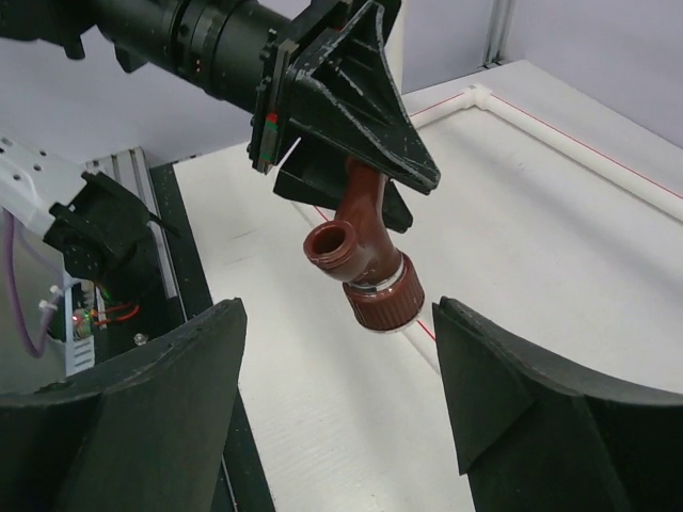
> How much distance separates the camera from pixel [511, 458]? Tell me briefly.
Pixel [511, 458] lies at roughly 3.3 inches from the camera.
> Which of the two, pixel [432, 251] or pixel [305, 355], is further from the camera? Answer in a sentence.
Comparing pixel [432, 251] with pixel [305, 355], the object at greater depth is pixel [432, 251].
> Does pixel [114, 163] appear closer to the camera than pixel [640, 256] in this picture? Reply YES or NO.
NO
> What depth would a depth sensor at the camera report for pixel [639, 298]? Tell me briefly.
The camera's distance to pixel [639, 298] comes out to 17.7 inches.
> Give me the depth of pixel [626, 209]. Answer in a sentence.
From the viewpoint of this photo, pixel [626, 209] is 21.2 inches away.
